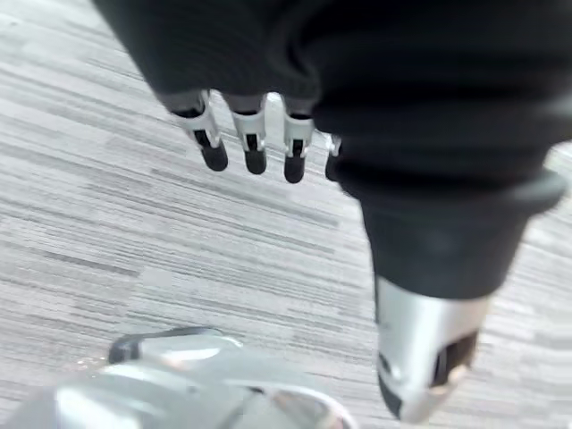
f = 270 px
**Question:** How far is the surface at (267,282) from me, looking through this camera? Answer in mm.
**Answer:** 547 millimeters

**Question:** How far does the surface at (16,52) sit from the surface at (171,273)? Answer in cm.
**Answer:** 53.4 centimeters

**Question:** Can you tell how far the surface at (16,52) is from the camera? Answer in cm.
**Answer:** 51.8 centimeters

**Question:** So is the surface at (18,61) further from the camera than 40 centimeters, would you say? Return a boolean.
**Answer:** true

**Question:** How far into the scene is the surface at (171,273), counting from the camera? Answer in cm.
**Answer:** 50.4 centimeters

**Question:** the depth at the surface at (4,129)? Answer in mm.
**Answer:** 482 millimeters

